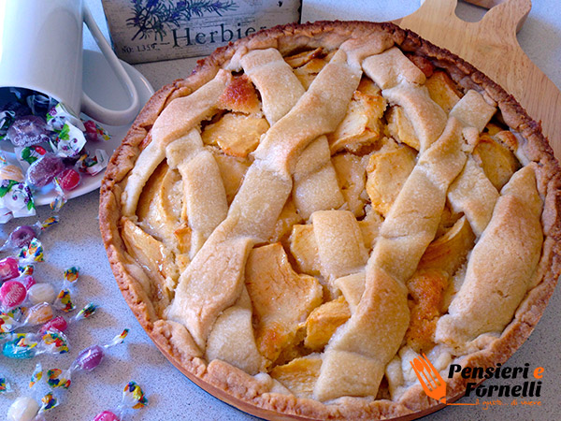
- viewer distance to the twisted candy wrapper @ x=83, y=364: 50.9 centimeters
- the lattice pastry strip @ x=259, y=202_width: 2.6 centimeters
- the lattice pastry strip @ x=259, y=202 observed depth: 48.9 centimeters
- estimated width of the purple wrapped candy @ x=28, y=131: 2.0 centimeters
